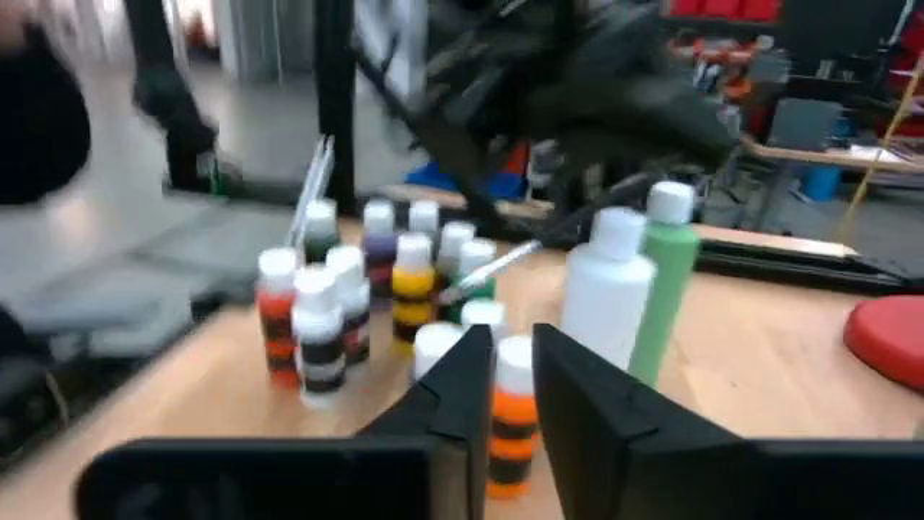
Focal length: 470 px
**Suppose the photo fades out column by column, beginning on the right. Is the white bottle at (611, 273) gone before the middle of the picture?**
yes

**The taller green bottle at (672, 239) would fall on which page of a book spread, right or left, if the image is printed mirrored?**
left

**Mirror this picture across its vertical midline: is the taller green bottle at (672, 239) now left or right of centre?**
left

